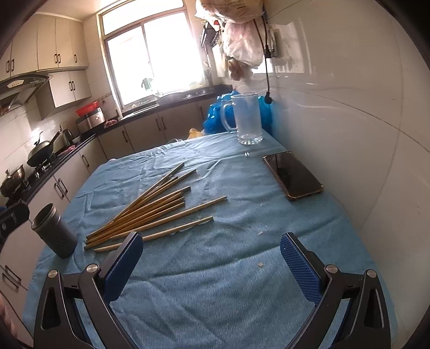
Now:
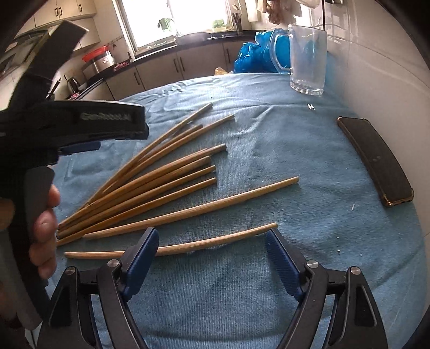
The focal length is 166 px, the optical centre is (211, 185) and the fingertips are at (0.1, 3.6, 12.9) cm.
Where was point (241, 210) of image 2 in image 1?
[196, 214]
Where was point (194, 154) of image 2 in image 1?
[173, 193]
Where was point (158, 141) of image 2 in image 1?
[152, 187]
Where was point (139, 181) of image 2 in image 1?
[142, 208]
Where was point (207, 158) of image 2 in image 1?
[180, 194]
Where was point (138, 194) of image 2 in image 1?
[143, 214]
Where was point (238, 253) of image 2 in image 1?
[195, 231]
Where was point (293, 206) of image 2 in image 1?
[222, 209]
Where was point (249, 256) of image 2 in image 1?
[200, 231]
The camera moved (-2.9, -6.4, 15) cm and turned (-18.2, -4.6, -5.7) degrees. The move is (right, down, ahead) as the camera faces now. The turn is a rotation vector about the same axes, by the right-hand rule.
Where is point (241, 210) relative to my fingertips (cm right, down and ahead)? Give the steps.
Same point in image 1: (196, 214)
Lens distortion: small
Corrected for the turn = (196, 214) rotated by (18.2, 4.6, 5.7) degrees = (209, 160)
Parallax in y = 160 - 210 = -50 px
Pixels from centre = 160 - 185 = -25 px
Depth = (focal length · move down - pixels from centre · move ahead) / parallax = (166 · (-6.4) - (-25) · 15) / (-50) = (-1062.4 - (-375)) / (-50) = -687.4 / (-50) = 13.7 cm
Right of the camera = (x - centre x) · depth / focal length = (241 - 211) · 13.7 / 166 = 2.5 cm
Down from the camera = (y - centre y) · depth / focal length = (210 - 185) · 13.7 / 166 = 2.1 cm
Offset = (right, down, depth) - fingertips = (2.5, 2.1, 13.7) - (0.1, 3.6, 12.9) = (2.4, -1.5, 0.8) cm
If I closed now, would that point be between the fingertips? maybe
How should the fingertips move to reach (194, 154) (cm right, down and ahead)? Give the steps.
Same point in image 1: (173, 193)
Lens distortion: too large to triangulate
Estimated depth ≈ 18.0 cm
Right of the camera = (x - centre x) · depth / focal length = (194 - 211) · 18.0 / 166 = -1.8 cm
Down from the camera = (y - centre y) · depth / focal length = (154 - 185) · 18.0 / 166 = -3.4 cm
Offset = (right, down, depth) - fingertips = (-1.8, -3.4, 18.0) - (0.1, 3.6, 12.9) = (-1.9, -7.0, 5.1) cm
If I closed now, would that point be between the fingertips? no
